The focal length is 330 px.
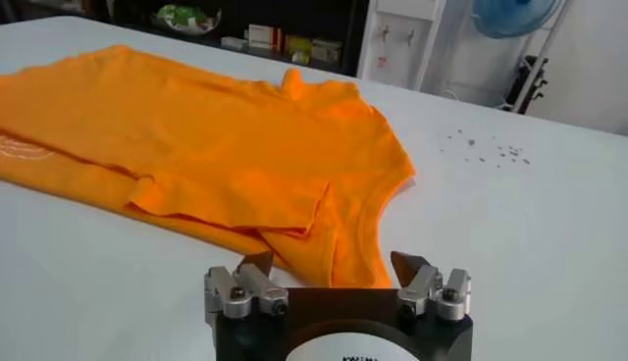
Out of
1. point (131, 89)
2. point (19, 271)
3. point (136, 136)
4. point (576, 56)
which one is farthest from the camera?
point (576, 56)

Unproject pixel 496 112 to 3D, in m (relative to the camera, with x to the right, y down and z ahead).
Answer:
(0.299, -0.121, 0.543)

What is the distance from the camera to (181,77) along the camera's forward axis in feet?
1.644

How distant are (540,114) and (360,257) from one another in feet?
6.126

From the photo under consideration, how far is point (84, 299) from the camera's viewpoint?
0.687 ft

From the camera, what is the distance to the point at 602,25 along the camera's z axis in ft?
4.641

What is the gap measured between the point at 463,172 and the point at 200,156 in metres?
0.300

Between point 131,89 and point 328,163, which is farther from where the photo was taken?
point 131,89

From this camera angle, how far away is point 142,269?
0.232 metres

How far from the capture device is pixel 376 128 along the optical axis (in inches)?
17.02

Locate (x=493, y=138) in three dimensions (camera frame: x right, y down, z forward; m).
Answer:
(0.251, -0.065, 0.462)

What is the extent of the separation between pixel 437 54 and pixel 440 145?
4.635ft

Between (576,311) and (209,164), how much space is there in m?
0.343

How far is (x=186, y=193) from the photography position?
297mm

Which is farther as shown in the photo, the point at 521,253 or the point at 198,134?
the point at 198,134

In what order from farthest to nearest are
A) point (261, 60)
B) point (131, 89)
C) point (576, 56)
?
point (576, 56) > point (261, 60) > point (131, 89)

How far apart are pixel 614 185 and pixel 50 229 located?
0.591 metres

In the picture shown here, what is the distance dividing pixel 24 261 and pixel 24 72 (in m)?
0.387

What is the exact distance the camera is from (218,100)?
45.9 cm

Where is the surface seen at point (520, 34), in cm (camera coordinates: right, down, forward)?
(76.7, -56.4, 121.8)

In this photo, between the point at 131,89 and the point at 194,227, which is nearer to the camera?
the point at 194,227

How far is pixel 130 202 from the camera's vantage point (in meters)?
0.282

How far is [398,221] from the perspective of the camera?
0.995 feet
